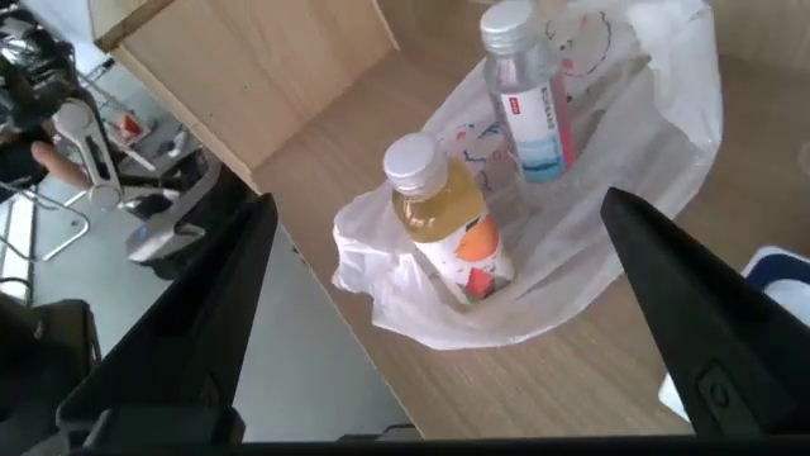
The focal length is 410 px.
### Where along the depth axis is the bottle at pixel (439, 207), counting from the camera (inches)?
11.2 in

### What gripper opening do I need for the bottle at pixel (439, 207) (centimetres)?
5.9 cm

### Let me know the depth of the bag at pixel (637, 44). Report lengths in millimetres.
384 mm

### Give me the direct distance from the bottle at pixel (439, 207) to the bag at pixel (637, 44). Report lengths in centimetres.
26.8 cm

